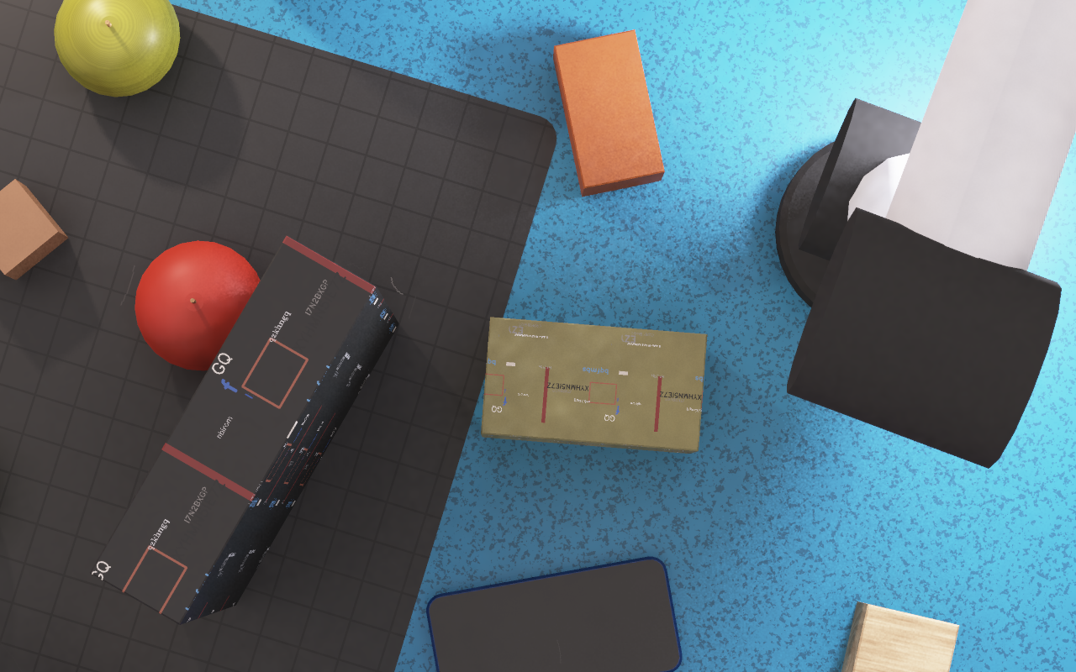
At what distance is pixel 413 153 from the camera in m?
1.786

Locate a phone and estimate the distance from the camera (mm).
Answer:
[561, 622], 1762 mm

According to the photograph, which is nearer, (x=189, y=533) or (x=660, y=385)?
(x=189, y=533)

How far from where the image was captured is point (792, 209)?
1751 mm

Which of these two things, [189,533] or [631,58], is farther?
[631,58]

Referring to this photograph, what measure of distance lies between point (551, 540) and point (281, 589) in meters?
0.164

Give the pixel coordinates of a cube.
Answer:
(24,230)

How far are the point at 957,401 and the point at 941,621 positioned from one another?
46.3 centimetres

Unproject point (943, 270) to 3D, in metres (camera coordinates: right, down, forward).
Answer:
(0.176, -0.029, 1.285)

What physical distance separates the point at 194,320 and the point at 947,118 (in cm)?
54.1

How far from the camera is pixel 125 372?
1777 millimetres

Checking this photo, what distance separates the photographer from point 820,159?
5.752ft

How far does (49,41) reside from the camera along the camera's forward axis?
1.788 m

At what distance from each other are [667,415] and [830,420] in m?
0.131

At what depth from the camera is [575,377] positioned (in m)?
1.697

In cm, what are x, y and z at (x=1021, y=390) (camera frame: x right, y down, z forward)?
(20.8, 2.3, 127.4)

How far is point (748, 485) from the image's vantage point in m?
1.776

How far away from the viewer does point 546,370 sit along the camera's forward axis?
66.83 inches
